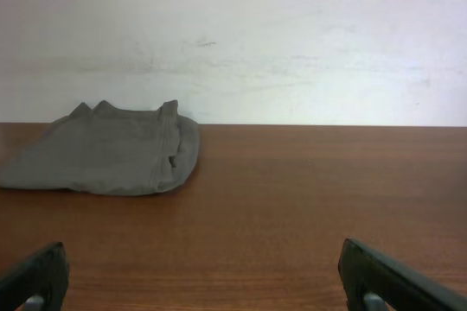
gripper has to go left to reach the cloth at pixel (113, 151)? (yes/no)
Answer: Yes
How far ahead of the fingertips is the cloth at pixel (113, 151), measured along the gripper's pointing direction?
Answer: That'd be 13.9 inches.
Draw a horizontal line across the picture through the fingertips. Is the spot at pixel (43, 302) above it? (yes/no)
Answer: No.
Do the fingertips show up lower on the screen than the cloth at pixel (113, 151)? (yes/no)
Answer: Yes.
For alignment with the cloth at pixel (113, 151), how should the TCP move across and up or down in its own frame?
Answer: Shift 6.1 inches to the left and 5.0 inches down.
